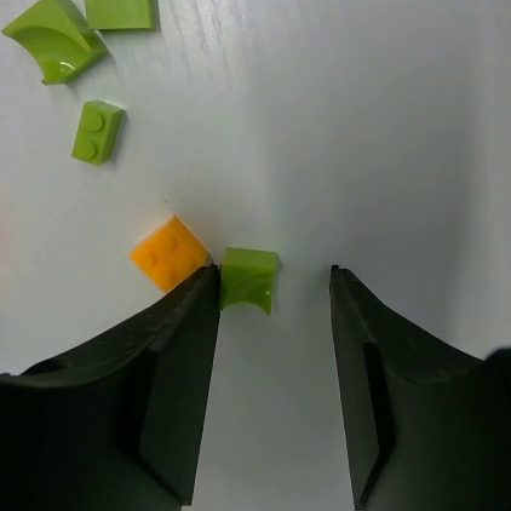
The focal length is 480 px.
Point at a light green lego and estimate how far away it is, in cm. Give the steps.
Position in the image: (52, 30)
Endpoints: (34, 58), (83, 18)
Size in the image = sqrt((83 - 34)^2 + (58 - 18)^2) = 63 px
Physical size ≈ 1.7 cm
Depth = focal length * physical size / size in the image = 480 * 1.7 / 63 = 13.0 cm
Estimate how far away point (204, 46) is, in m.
0.129
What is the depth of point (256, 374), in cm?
16.2
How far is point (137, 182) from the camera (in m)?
0.140
